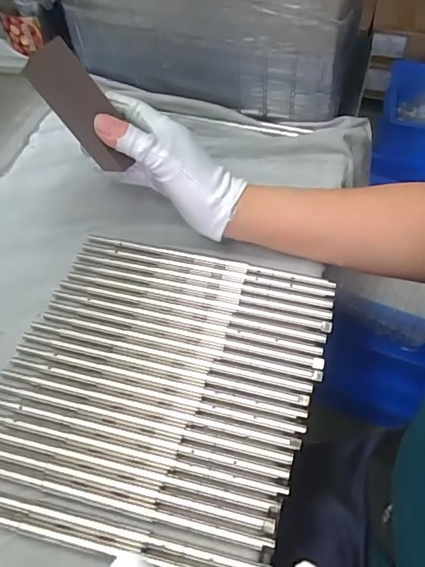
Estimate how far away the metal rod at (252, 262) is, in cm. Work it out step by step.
Opposite edges: (87, 241), (322, 272)
Actual size ≈ 19.7 cm
Apparent size = √((322 - 87)² + (272 - 241)²) = 237 px
Focal length ≈ 500 px
Distance = focal length · actual size / apparent size = 500 · 19.7 / 237 = 41.6 cm
